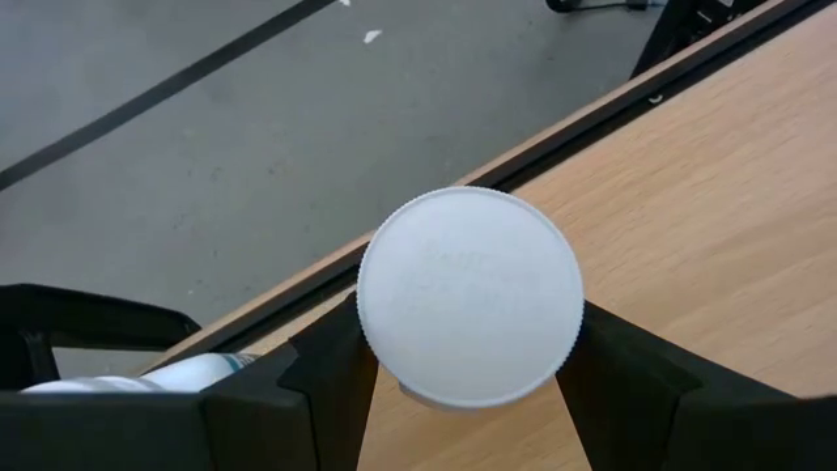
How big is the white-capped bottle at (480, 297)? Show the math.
Real size ≈ 4.4 cm
Edge pixels: (357, 297), (583, 297)
Apparent size = 583 - 357 = 226 px
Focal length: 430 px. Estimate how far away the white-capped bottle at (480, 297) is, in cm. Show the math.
Distance = focal length * real size / apparent size = 430 * 4.4 / 226 = 8.4 cm
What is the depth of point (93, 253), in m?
1.236
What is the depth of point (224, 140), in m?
1.284
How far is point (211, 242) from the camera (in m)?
1.192
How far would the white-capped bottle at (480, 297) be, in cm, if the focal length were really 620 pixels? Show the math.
Distance = focal length * real size / apparent size = 620 * 4.4 / 226 = 12.1 cm
